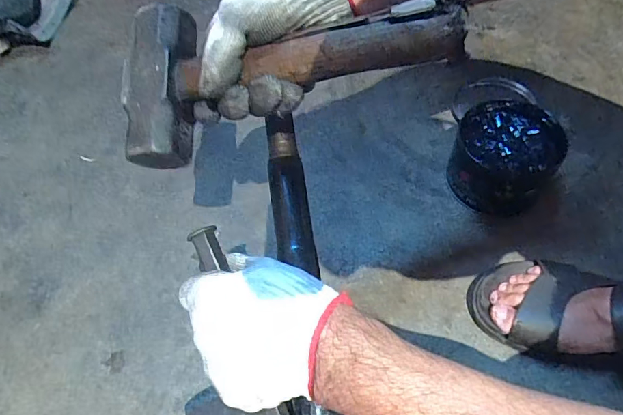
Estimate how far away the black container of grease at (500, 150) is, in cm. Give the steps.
Edge pixels: (449, 157), (565, 157)
Physical size parallel to the image plane: about 15.2 cm
Size in pixels = 565 - 449 = 116 px
Focal length: about 440 px
Distance from the camera = focal length * physical size / size in pixels = 440 * 15.2 / 116 = 57.7 cm
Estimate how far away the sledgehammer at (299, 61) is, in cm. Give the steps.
Edge pixels: (130, 52), (463, 55)
Physical size parallel to the image plane: about 24.4 cm
Size in pixels = sqrt((463 - 130)^2 + (55 - 52)^2) = 333 px
Distance from the camera = focal length * physical size / size in pixels = 440 * 24.4 / 333 = 32.2 cm
